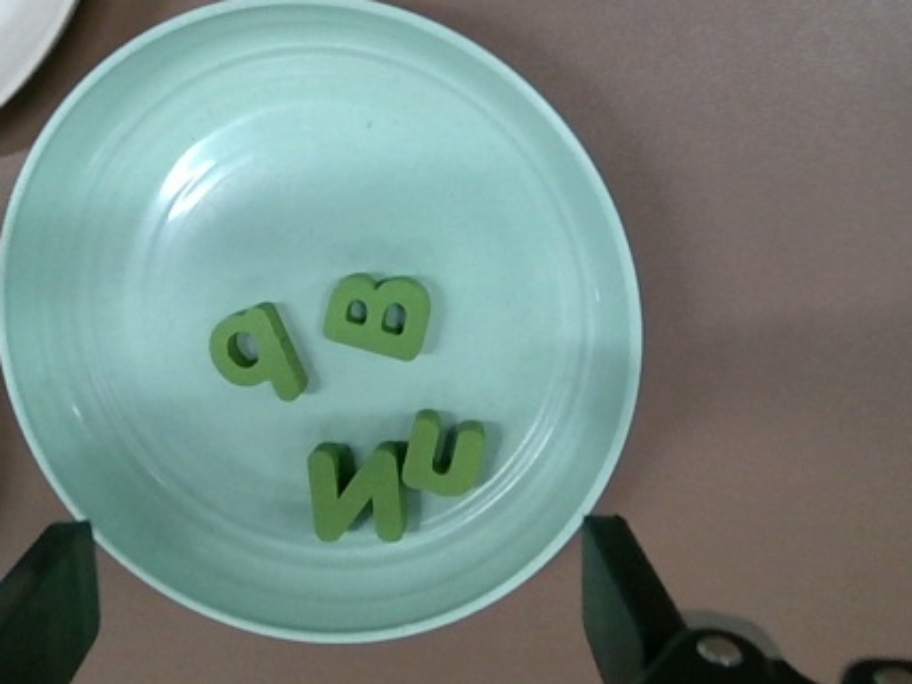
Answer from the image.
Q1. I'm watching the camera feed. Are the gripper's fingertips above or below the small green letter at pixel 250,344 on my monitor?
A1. below

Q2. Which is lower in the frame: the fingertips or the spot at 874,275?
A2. the fingertips

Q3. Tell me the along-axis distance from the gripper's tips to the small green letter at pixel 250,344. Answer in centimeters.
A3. 10.7 centimeters

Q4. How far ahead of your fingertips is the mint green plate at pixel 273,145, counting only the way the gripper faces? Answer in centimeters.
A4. 10.5 centimeters

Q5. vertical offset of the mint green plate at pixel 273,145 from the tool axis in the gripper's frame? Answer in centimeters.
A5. up 7.4 centimeters

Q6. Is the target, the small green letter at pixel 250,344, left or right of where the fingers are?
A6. left

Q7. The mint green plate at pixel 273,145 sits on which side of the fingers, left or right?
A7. left

